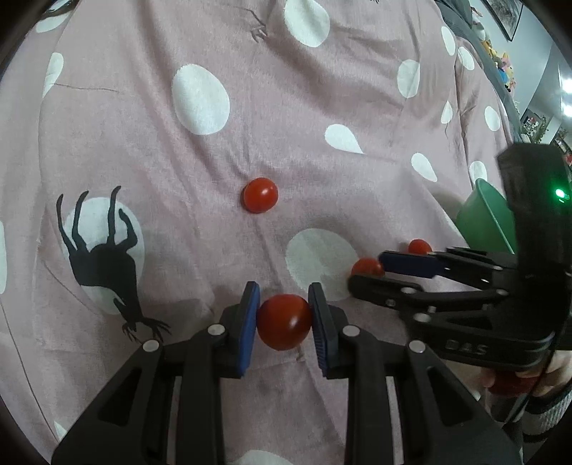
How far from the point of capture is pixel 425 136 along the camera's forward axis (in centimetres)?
35.3

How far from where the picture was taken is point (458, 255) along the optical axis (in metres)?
0.145

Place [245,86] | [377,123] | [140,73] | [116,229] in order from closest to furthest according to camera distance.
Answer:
[116,229]
[140,73]
[245,86]
[377,123]

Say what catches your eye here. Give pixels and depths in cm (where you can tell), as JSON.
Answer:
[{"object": "black deer silhouette", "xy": [104, 258], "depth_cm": 9.2}, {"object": "green bowl", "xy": [486, 222]}, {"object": "green indicator light", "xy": [560, 194]}, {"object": "cherry tomato", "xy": [284, 322], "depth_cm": 9.7}]

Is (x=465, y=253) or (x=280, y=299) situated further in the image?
(x=465, y=253)

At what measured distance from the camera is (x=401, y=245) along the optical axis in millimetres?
213

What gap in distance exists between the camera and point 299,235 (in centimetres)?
19.7

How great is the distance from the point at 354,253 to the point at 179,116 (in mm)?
201

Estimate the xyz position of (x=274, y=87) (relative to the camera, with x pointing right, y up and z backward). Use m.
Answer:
(-0.014, 0.168, -0.211)

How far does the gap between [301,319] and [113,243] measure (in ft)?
0.362

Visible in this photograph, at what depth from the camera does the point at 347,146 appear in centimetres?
27.9

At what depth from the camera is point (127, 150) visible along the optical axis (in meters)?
0.122

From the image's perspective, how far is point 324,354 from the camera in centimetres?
7.1

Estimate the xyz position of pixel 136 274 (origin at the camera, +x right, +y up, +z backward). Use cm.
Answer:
(-8.2, -2.2, -9.8)

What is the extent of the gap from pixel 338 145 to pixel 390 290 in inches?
8.26

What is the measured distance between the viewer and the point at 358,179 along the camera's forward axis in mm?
240

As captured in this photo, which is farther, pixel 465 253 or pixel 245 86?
pixel 245 86

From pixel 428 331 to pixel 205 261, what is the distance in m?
0.152
